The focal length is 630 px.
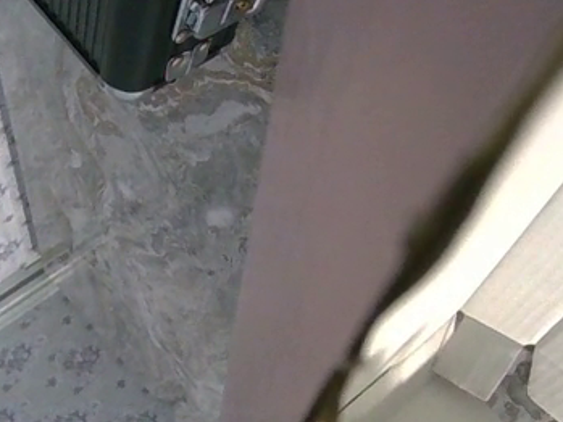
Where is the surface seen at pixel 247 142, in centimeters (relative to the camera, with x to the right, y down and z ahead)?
(-1.7, -3.3, 31.1)

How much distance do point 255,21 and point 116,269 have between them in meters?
0.37

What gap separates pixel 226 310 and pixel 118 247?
14.5 centimetres

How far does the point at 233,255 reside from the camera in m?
0.39

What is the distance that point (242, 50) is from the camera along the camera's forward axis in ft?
0.90

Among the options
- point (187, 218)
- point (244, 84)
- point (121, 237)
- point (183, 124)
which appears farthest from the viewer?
point (121, 237)

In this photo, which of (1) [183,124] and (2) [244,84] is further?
(1) [183,124]

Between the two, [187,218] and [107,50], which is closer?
[107,50]

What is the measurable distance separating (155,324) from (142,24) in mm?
412

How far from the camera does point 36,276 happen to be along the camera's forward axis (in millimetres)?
812

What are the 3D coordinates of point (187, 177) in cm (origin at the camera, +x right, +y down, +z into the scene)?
(-5.6, -2.0, 37.5)

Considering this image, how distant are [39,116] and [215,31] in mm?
325

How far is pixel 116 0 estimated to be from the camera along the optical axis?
0.20 meters

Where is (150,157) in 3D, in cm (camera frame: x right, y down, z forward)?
(-8.3, -3.4, 39.5)

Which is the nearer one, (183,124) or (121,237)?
(183,124)

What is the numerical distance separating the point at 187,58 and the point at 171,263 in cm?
24.9

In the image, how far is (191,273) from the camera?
44.8 cm

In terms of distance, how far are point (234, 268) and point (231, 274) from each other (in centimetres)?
1.0

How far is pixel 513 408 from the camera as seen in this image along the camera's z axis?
0.902ft

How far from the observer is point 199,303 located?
0.47m

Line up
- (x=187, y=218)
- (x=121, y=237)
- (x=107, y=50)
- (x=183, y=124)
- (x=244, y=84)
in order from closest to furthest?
1. (x=107, y=50)
2. (x=244, y=84)
3. (x=183, y=124)
4. (x=187, y=218)
5. (x=121, y=237)

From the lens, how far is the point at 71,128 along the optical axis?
0.46 meters

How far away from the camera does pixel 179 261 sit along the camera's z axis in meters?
0.45
